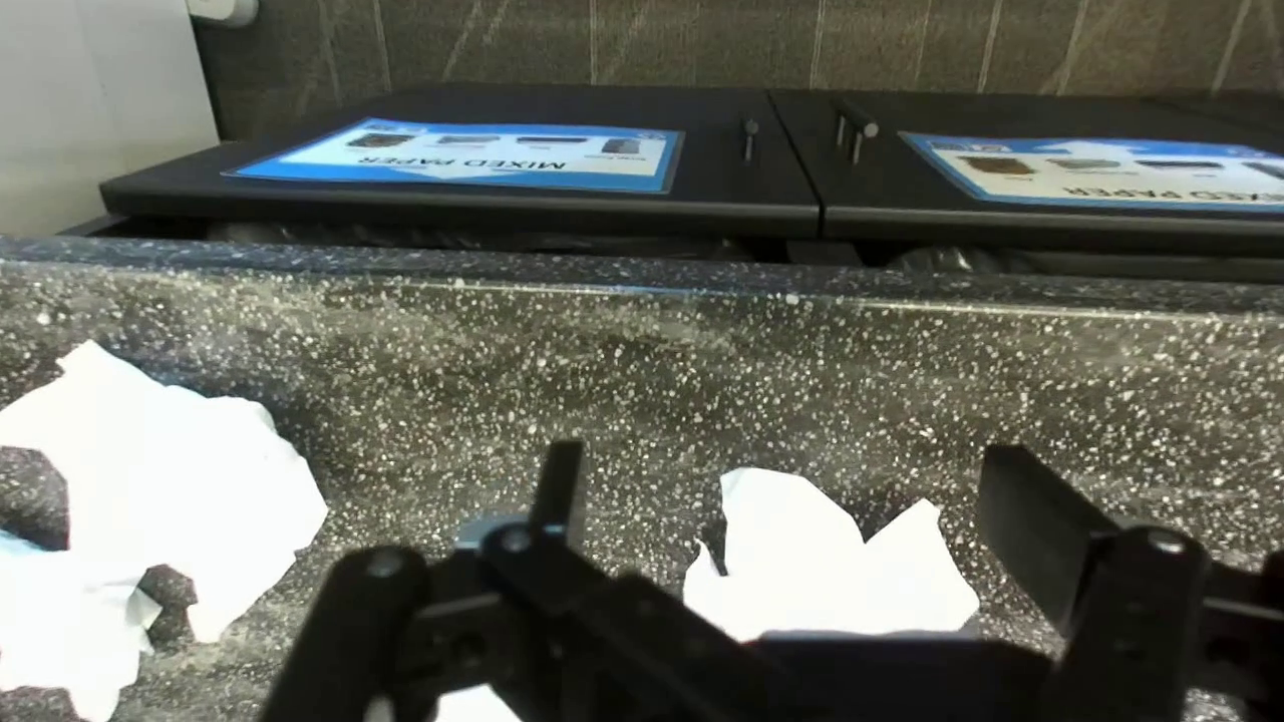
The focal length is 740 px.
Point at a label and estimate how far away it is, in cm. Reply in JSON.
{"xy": [385, 151], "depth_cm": 54.8}
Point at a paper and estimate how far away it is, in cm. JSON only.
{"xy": [814, 580], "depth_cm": 27.6}
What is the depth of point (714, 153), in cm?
56.3
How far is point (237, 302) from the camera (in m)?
0.292
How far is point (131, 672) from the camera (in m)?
0.355
